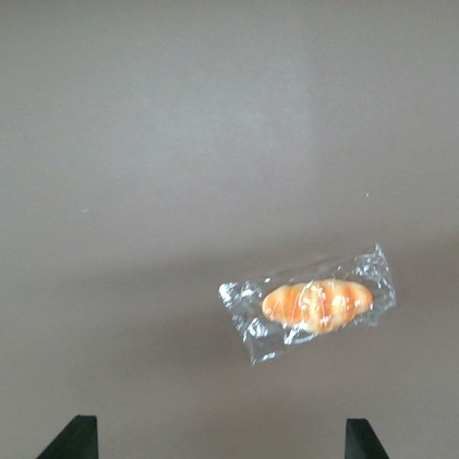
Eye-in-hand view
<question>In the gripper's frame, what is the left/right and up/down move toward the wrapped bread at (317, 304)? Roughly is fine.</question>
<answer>right by 10 centimetres, down by 5 centimetres</answer>
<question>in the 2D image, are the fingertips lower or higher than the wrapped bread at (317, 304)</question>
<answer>lower</answer>
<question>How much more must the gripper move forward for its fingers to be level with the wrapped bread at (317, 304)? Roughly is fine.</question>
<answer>34 centimetres</answer>
